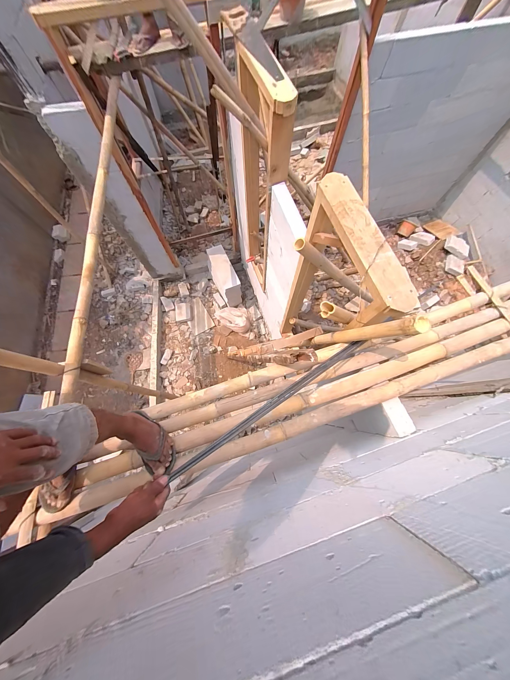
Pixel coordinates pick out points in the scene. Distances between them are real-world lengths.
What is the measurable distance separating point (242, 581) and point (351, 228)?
0.918 metres

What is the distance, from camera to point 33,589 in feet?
1.013

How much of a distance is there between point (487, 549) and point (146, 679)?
45.6 cm

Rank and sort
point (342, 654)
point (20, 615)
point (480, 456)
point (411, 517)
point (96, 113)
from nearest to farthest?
point (342, 654) < point (20, 615) < point (411, 517) < point (480, 456) < point (96, 113)

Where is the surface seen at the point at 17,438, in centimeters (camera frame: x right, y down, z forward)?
(-36.6, 15.2, 35.8)

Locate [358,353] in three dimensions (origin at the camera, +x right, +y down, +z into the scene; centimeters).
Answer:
(43.1, 5.8, 97.1)

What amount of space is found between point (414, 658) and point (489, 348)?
3.829 ft

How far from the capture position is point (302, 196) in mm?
1543

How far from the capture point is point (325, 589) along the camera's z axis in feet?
1.063

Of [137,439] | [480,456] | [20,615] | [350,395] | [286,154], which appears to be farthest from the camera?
[286,154]

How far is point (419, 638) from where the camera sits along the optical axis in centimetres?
22.9

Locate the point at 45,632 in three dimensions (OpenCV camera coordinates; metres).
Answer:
(-0.410, 0.572, 0.454)

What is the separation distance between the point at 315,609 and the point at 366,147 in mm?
2738

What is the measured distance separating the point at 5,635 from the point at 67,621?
10.08 inches

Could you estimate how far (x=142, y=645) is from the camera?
33.7cm

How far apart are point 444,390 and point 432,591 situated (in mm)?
1616

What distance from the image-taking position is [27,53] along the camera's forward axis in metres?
1.530

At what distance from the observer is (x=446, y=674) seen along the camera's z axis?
0.644 feet

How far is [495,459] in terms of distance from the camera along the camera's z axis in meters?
0.516

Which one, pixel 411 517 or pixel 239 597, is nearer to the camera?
pixel 239 597

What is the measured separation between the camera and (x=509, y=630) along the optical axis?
0.213 meters

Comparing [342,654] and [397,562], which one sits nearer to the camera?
[342,654]

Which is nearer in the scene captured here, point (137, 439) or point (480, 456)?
point (480, 456)
